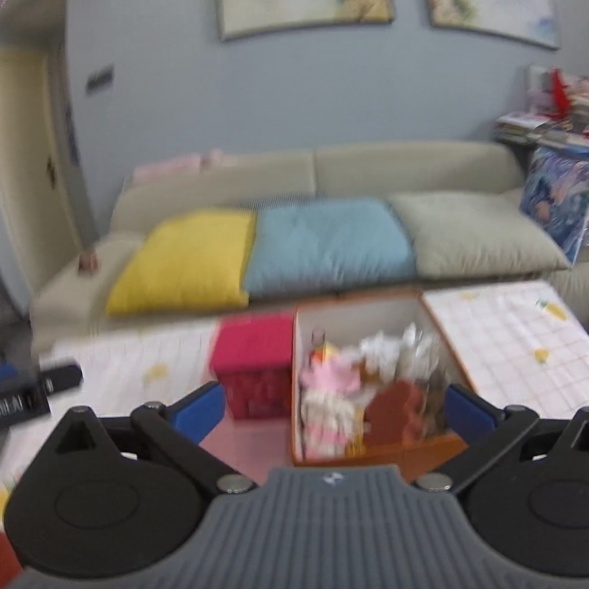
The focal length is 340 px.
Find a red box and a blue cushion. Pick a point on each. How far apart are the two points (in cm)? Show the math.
Red box: at (250, 360), depth ≈ 44.8 cm
Blue cushion: at (323, 246), depth ≈ 81.0 cm
Gap in the image plane ≈ 23.4 cm
Depth gap = 81.0 - 44.8 = 36.2 cm
Distance = √(gap in the image plane² + depth gap²) = √(23.4² + 36.2²) = 43.1 cm
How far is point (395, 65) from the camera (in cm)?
127.7
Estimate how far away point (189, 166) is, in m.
1.390
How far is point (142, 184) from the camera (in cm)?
135.4
